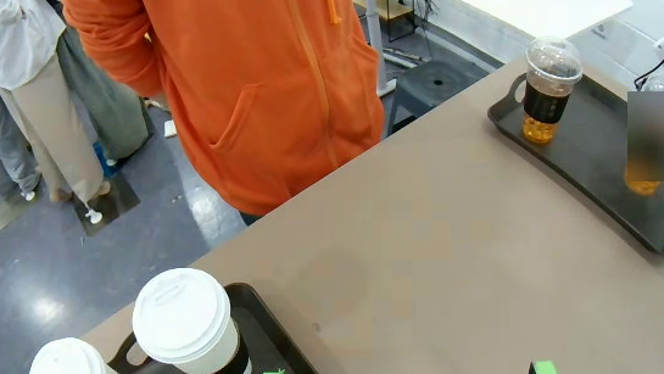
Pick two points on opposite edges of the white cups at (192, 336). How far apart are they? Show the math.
Physical size ≈ 8.3 cm
Opposite edges: (176, 367), (220, 285)
Size in pixels = √((220 - 176)² + (367 - 285)²) = 93 px
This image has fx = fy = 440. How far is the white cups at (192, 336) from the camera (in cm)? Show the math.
Distance = focal length · physical size / size in pixels = 440 · 8.3 / 93 = 39.3 cm
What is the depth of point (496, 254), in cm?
55.0
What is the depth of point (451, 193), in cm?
61.5
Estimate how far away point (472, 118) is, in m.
0.69
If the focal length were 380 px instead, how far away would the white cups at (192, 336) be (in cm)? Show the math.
Distance = focal length · physical size / size in pixels = 380 · 8.3 / 93 = 33.9 cm
